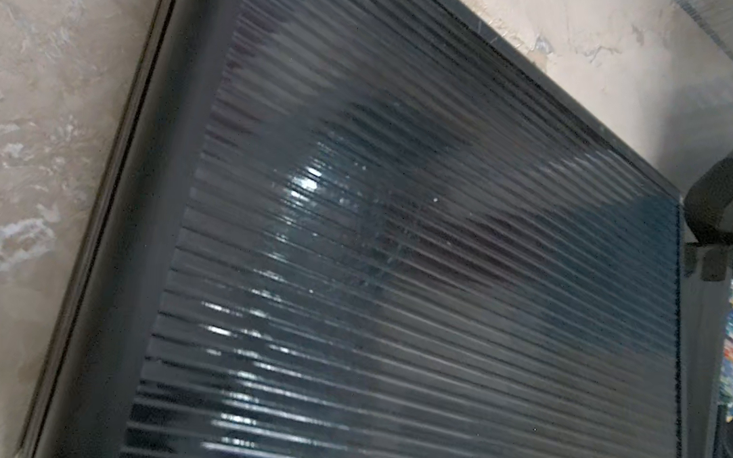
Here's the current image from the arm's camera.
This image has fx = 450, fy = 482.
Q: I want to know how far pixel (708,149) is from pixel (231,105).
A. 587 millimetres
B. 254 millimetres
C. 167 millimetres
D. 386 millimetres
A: A
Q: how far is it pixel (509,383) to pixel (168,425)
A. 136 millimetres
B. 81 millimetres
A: A
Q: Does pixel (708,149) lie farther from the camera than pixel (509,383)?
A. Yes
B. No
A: A
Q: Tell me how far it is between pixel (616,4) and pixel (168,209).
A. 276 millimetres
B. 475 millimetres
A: B
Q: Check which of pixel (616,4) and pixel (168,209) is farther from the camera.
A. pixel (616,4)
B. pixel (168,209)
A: A
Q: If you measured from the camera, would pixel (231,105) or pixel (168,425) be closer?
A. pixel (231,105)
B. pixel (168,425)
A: B
